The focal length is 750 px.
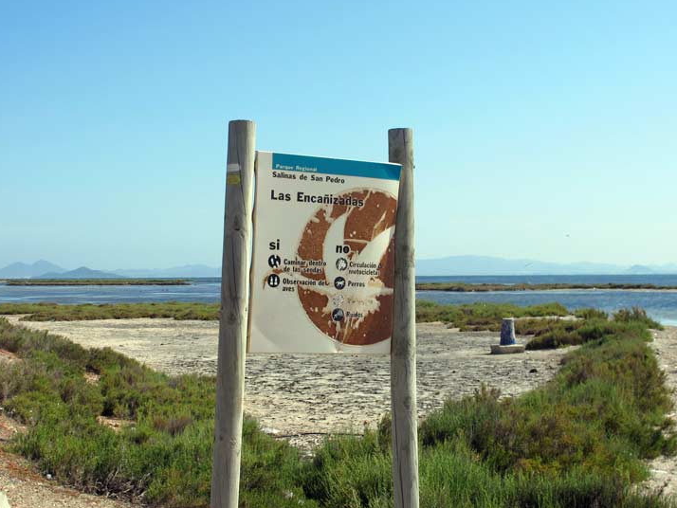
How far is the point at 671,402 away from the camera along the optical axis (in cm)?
1257

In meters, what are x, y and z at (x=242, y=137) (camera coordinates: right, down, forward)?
(-0.47, -0.56, 3.68)

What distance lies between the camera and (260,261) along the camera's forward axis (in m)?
3.68

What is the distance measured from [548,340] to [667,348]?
3.62 meters

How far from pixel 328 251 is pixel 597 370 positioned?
11865 millimetres

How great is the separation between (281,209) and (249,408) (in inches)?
402

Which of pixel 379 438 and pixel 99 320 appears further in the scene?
pixel 99 320

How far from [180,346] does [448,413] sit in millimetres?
18304

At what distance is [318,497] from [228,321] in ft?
15.7

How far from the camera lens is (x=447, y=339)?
28.6 m

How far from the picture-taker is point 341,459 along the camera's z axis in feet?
25.8

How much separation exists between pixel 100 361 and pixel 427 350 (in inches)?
456

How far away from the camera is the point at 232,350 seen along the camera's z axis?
3.58 m

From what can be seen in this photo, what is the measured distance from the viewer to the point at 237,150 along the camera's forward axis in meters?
3.67

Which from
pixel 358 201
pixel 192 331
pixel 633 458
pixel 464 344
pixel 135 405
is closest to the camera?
pixel 358 201

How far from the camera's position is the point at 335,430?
36.0ft

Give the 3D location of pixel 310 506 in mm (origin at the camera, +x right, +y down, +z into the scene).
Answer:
(-276, 2490, 7353)

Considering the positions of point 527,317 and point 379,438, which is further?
point 527,317

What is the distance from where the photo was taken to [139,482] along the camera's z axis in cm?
729

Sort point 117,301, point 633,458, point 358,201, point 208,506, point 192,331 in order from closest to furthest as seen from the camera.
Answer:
1. point 358,201
2. point 208,506
3. point 633,458
4. point 192,331
5. point 117,301

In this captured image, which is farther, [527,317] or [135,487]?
[527,317]

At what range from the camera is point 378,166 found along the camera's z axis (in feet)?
12.8

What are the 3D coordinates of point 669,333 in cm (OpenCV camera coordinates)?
(1237, 296, 2824)
